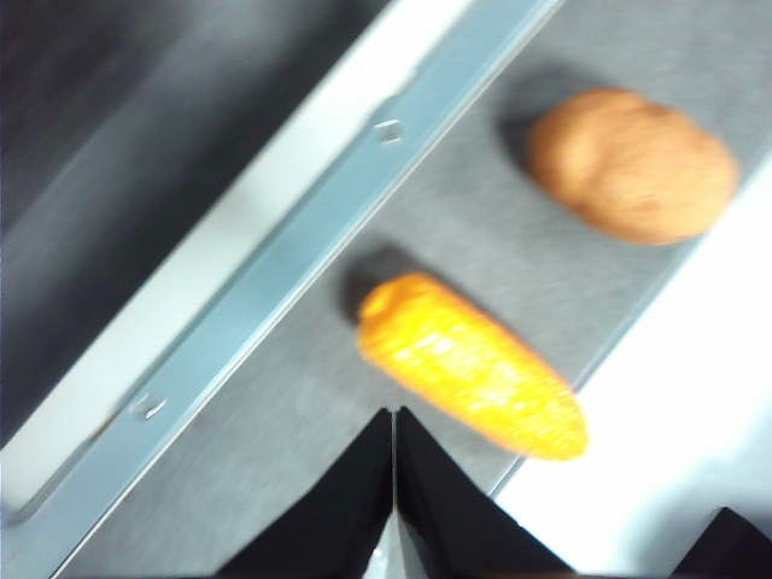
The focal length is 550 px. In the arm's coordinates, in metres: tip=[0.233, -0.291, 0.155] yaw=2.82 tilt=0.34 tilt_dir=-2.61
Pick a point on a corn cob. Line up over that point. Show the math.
Corn cob: pixel (471, 367)
Spot straight below the gripper: (332, 323)
Offset right in the picture ~ 0.052 m
Offset up in the picture ~ -0.013 m
Picture right, in the arm's axes = (cos(yaw), sin(yaw)) = (cos(2.82), sin(2.82)) = (-0.949, 0.316)
Picture up, in the arm's axes = (-sin(yaw), cos(yaw)) = (-0.316, -0.949)
Move = offset right * picture right + offset up * picture up = 0.052 * (-0.949, 0.316) + (-0.013) * (-0.316, -0.949) = (-0.045, 0.029) m
New position = tip + move = (0.233, -0.291) + (-0.045, 0.029) = (0.188, -0.262) m
Distance to move = sqrt((-0.045)**2 + 0.029**2) = 0.054 m
Lined up before the move (within 0.02 m)? 0.054 >= 0.02, so no
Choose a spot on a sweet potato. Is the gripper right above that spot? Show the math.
Sweet potato: pixel (632, 164)
Spot straight below the gripper: (332, 323)
Offset right in the picture ~ 0.114 m
Offset up in the picture ~ 0.069 m
Picture right, in the arm's axes = (cos(yaw), sin(yaw)) = (cos(2.82), sin(2.82)) = (-0.949, 0.316)
Picture up, in the arm's axes = (-sin(yaw), cos(yaw)) = (-0.316, -0.949)
Move = offset right * picture right + offset up * picture up = 0.114 * (-0.949, 0.316) + 0.069 * (-0.316, -0.949) = (-0.130, -0.029) m
New position = tip + move = (0.233, -0.291) + (-0.130, -0.029) = (0.103, -0.320) m
Distance to move = sqrt((-0.130)**2 + (-0.029)**2) = 0.133 m
Lined up (within 0.02 m)? 0.133 >= 0.02, so no
